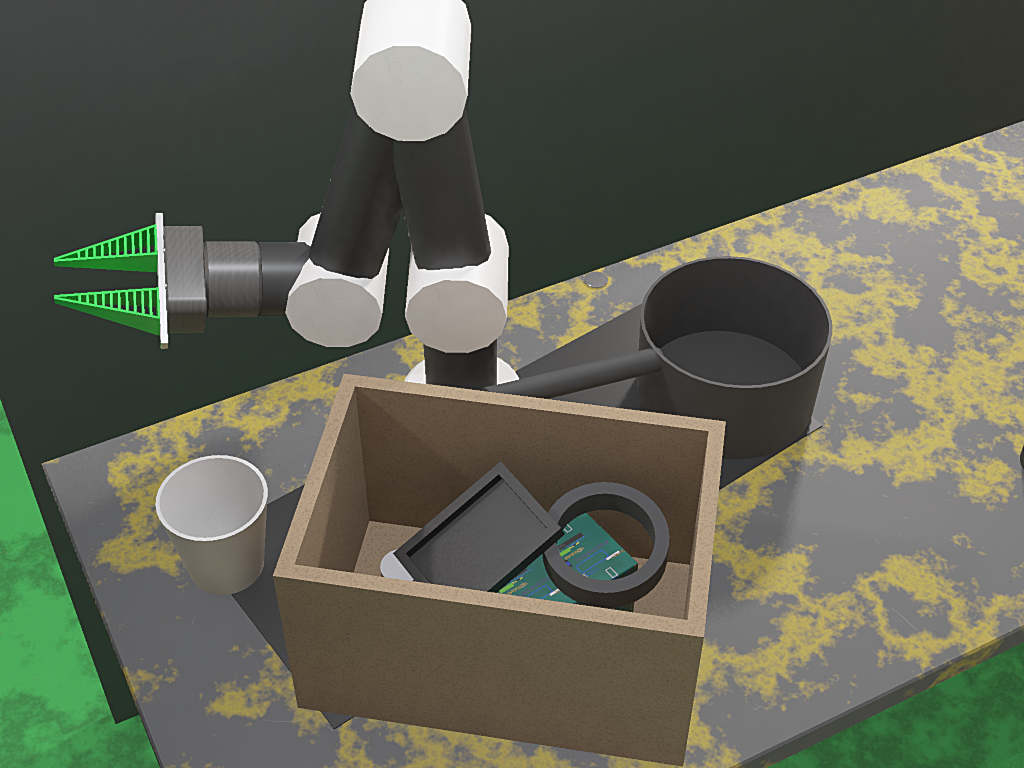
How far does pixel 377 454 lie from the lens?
1231 millimetres

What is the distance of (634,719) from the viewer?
110.1 centimetres

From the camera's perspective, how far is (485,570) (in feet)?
3.76

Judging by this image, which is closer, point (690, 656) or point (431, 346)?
point (690, 656)

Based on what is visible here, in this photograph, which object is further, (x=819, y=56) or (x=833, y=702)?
(x=819, y=56)

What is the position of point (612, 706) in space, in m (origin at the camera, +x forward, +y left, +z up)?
(1.094, -0.073, -0.234)

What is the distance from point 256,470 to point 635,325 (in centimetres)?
43.0

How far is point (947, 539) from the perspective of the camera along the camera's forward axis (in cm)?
128.9

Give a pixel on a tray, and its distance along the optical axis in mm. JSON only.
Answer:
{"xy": [481, 536], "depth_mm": 1160}

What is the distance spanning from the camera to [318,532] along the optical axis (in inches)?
43.93

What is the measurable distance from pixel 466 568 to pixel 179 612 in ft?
0.84

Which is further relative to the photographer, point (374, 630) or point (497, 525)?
point (497, 525)

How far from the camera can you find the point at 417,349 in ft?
4.75

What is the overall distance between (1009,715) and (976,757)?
9.0cm

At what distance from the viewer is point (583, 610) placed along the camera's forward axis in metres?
1.03

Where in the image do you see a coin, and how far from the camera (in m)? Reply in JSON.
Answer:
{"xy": [596, 279], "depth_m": 1.516}

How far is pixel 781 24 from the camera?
1822 mm

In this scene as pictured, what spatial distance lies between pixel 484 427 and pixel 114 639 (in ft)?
1.14

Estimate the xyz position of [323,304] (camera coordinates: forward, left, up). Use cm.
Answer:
(129.5, 16.2, 6.8)
